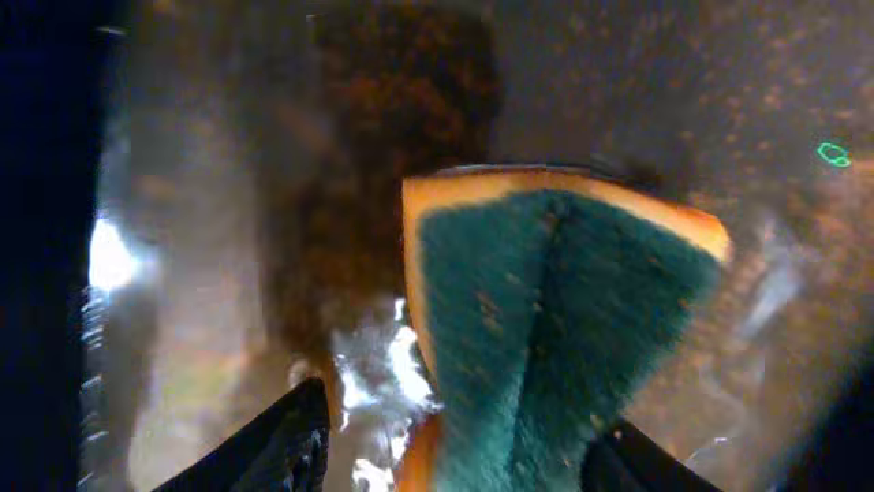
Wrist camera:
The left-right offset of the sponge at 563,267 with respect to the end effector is 22 mm right.
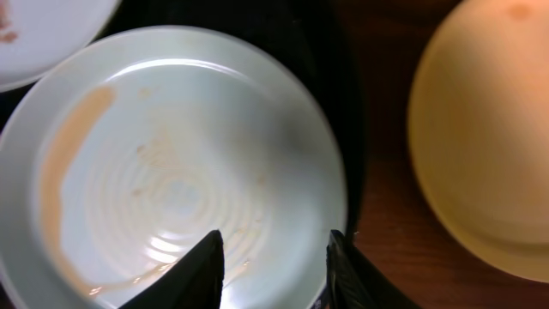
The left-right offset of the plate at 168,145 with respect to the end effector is 62 mm left.
